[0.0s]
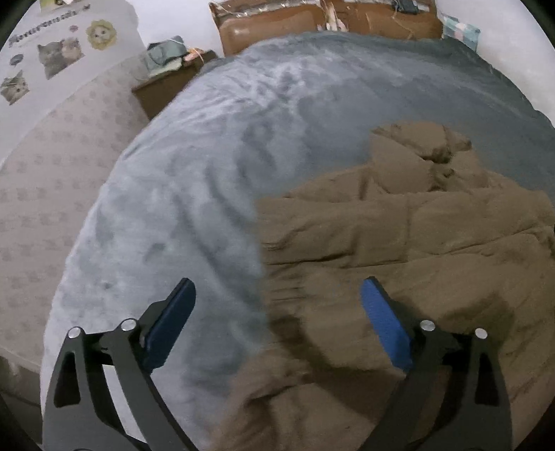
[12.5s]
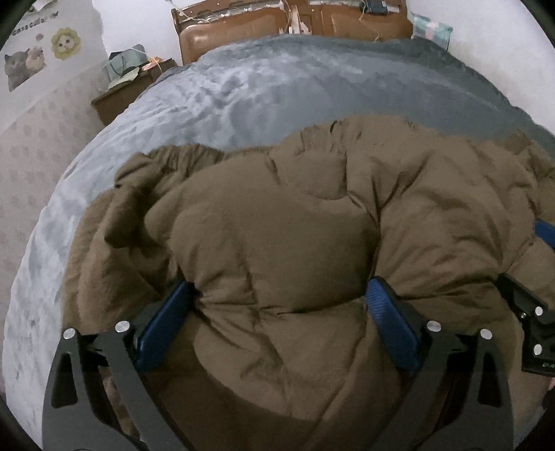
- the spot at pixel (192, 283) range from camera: 11 centimetres
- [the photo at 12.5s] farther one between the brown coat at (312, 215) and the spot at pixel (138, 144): The spot at pixel (138, 144)
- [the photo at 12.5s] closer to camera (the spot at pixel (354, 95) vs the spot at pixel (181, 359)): The spot at pixel (181, 359)
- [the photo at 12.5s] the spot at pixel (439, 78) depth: 54 centimetres
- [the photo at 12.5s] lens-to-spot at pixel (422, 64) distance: 68 centimetres
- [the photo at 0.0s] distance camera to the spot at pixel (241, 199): 32 centimetres
